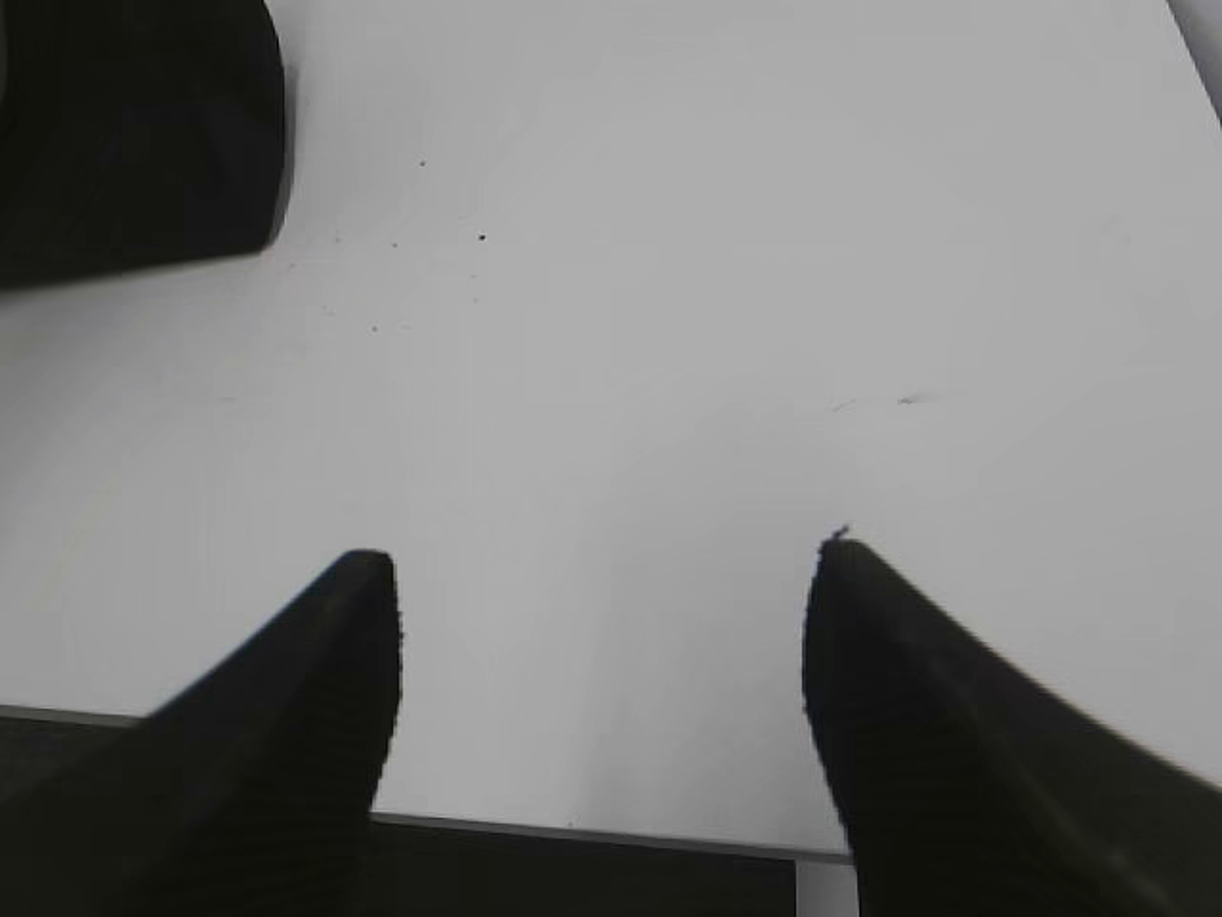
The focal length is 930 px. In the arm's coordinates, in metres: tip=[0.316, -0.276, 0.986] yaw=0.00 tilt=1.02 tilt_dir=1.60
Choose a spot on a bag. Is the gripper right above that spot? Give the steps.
Bag: at (134, 136)
Spot straight below the gripper: (629, 881)
Error right in the picture: about -0.203 m
Error up in the picture: about 0.283 m
Picture right, in the arm's axes = (cos(yaw), sin(yaw)) = (cos(0.00), sin(0.00)) = (1.000, 0.000)
Picture up, in the arm's axes = (-sin(yaw), cos(yaw)) = (0.000, 1.000)
Move = error right * picture right + error up * picture up = -0.203 * (1.000, 0.000) + 0.283 * (0.000, 1.000) = (-0.203, 0.283) m
Goal = tip + move = (0.316, -0.276) + (-0.203, 0.283) = (0.113, 0.007) m
Length of the move = sqrt((-0.203)^2 + 0.283^2) = 0.348 m
Lined up (within 0.02 m)? 0.348 >= 0.02, so no
